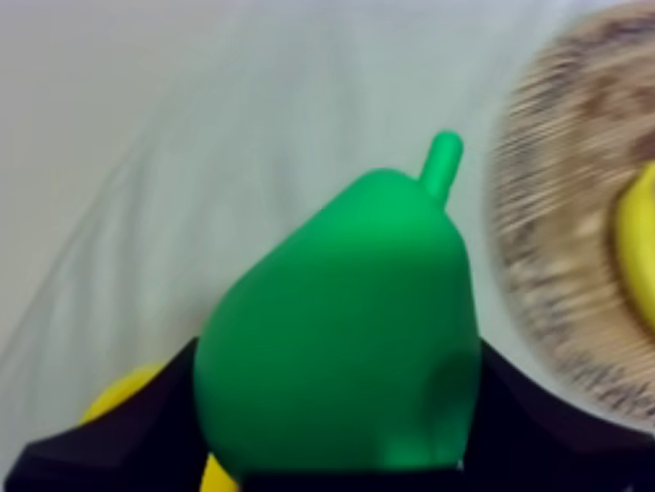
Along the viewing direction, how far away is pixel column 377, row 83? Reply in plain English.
Depth: 15.1in.
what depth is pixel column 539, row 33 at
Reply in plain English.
The depth is 13.7in.
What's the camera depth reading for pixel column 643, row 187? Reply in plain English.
11.8in or so.
